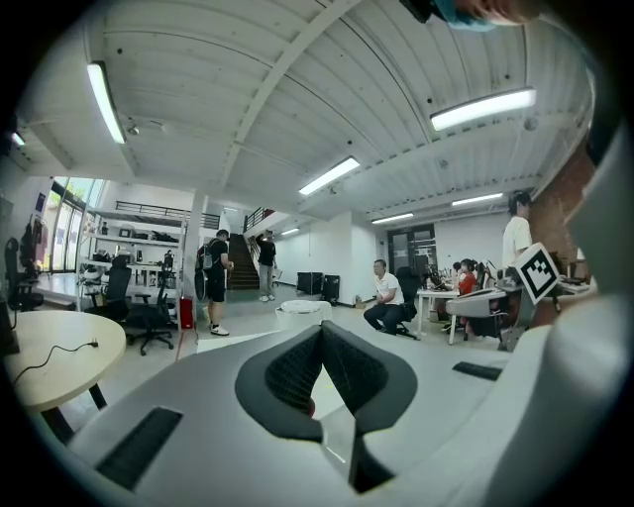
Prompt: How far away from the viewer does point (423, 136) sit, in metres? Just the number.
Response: 1.41

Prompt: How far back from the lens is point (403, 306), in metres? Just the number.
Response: 1.76

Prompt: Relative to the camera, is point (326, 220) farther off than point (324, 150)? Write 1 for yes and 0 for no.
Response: 1

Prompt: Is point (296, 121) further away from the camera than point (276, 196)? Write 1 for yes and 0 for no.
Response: 0

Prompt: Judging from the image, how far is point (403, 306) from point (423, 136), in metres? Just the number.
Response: 2.28

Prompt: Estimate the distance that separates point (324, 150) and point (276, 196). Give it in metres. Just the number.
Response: 1.81

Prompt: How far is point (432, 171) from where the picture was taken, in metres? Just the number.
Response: 2.11

